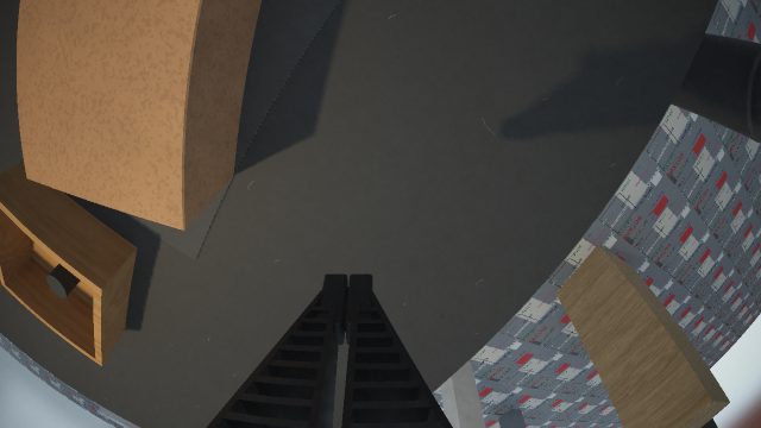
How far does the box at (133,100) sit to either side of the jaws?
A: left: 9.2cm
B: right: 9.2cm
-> A
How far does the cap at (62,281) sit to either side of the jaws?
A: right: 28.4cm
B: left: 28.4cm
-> B
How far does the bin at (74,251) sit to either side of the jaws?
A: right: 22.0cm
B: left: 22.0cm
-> B
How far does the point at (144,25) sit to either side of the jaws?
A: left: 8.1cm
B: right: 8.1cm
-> A
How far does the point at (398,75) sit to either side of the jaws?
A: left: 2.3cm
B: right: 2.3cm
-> B
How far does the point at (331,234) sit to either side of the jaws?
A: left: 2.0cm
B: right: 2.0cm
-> A
